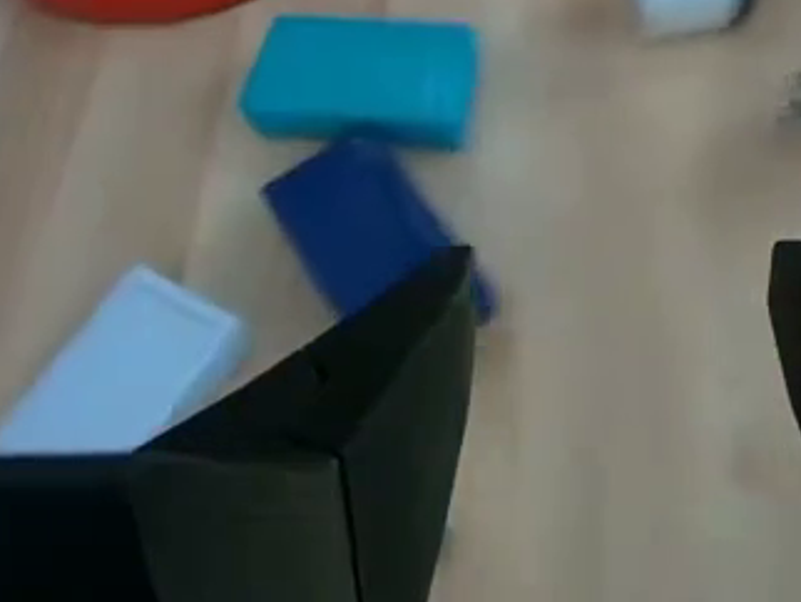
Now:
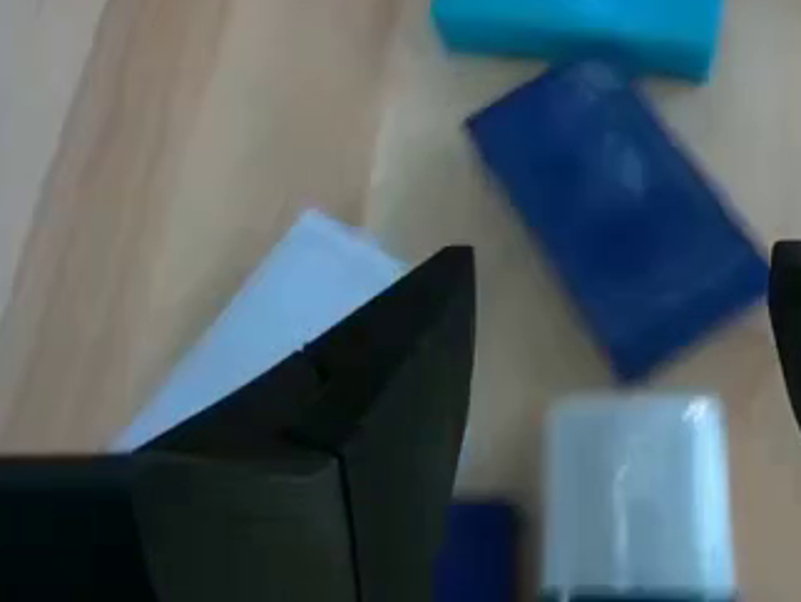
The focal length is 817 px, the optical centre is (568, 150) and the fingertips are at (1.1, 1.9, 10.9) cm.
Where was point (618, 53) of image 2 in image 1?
[388, 132]
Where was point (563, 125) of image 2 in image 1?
[338, 189]
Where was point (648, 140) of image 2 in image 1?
[400, 198]
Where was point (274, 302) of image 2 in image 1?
[107, 338]
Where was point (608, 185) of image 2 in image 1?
[370, 233]
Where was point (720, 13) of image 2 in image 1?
[470, 97]
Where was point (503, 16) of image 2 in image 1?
[301, 108]
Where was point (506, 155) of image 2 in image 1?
[293, 214]
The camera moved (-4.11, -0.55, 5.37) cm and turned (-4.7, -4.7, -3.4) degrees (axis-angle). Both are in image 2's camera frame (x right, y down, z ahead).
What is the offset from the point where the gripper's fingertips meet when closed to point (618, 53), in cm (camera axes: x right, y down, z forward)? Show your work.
Match in image 1: (388, 132)
Lens distortion: small
Corrected for the turn = (388, 132) rotated by (4.7, 4.7, 3.4) degrees = (460, 57)
Shift in x = 460 - 618 = -158 px
Pixels from centre = 460 - 568 = -108 px
Depth = (focal length × move right - pixels from centre × move ahead) / shift = (817 × (-4.11) - (-108) × 5.37) / (-158) = (-3357.87 - (-579.96)) / (-158) = -2777.91 / (-158) = 17.6 cm
Right of the camera = (x - centre x) × depth / focal length = (618 - 568) × 17.6 / 817 = 1.1 cm
Down from the camera = (y - centre y) × depth / focal length = (53 - 150) × 17.6 / 817 = -2.1 cm
Offset = (right, down, depth) - fingertips = (1.1, -2.1, 17.6) - (1.1, 1.9, 10.9) = (0.0, -4.0, 6.7) cm
Between the fingers? no
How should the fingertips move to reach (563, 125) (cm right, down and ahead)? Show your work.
Match in image 1: (338, 189)
Lens distortion: small
Corrected for the turn = (338, 189) rotated by (4.7, 4.7, 3.4) degrees = (409, 110)
Shift in x = 409 - 563 = -154 px
Pixels from centre = 409 - 568 = -159 px
Depth = (focal length × move right - pixels from centre × move ahead) / shift = (817 × (-4.11) - (-159) × 5.37) / (-154) = (-3357.87 - (-853.83)) / (-154) = -2504.04 / (-154) = 16.3 cm
Right of the camera = (x - centre x) × depth / focal length = (563 - 568) × 16.3 / 817 = -0.1 cm
Down from the camera = (y - centre y) × depth / focal length = (125 - 150) × 16.3 / 817 = -0.5 cm
Offset = (right, down, depth) - fingertips = (-0.1, -0.5, 16.3) - (1.1, 1.9, 10.9) = (-1.2, -2.4, 5.4) cm
Between the fingers? no
